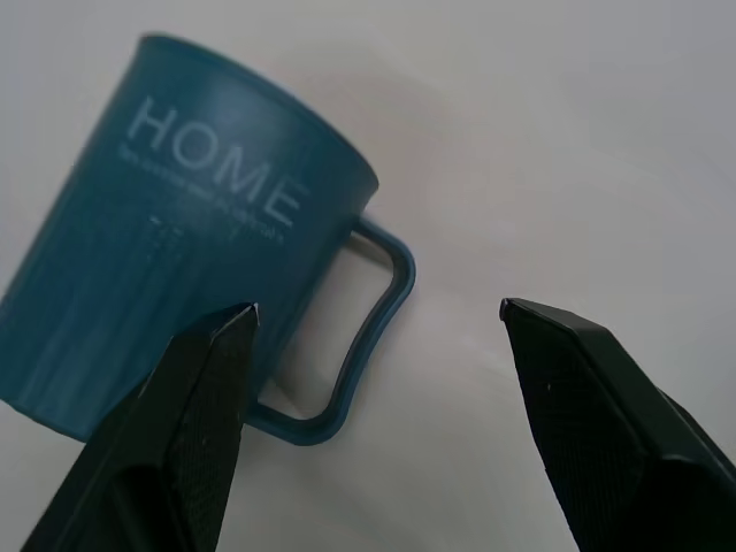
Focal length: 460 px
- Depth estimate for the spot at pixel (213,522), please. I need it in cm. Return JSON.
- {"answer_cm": 7.0}
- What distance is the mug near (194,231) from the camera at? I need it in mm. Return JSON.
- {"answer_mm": 101}
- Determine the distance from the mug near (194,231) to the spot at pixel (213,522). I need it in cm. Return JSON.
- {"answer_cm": 5.9}
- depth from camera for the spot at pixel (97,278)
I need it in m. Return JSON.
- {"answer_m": 0.100}
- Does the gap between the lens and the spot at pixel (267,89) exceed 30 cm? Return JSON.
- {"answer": false}
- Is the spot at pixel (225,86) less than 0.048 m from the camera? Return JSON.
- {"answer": false}
